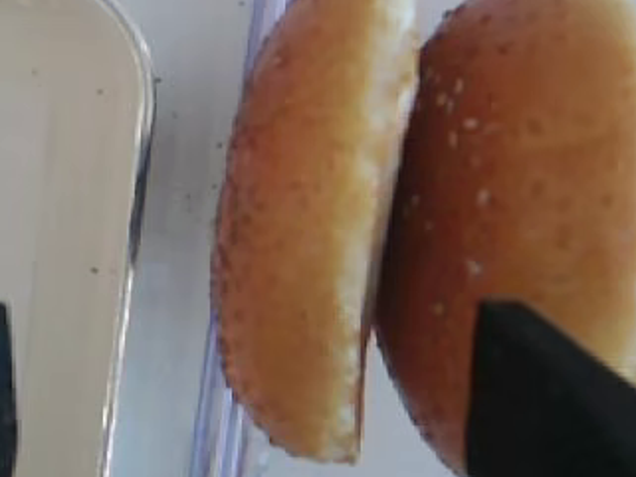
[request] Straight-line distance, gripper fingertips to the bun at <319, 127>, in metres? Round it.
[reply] Distance is 0.04 m.
